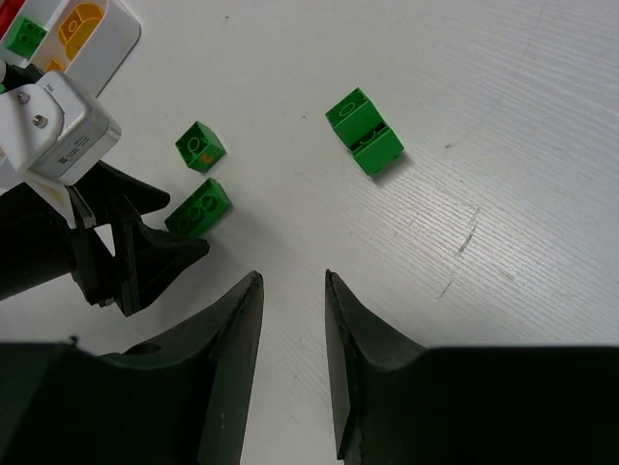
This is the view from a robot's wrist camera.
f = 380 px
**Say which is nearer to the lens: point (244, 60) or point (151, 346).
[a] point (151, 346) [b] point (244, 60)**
a

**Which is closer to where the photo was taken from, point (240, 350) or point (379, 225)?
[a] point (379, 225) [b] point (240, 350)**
b

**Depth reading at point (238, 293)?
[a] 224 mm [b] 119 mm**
b

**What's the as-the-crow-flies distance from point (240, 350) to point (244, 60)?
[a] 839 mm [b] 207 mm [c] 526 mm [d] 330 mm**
d

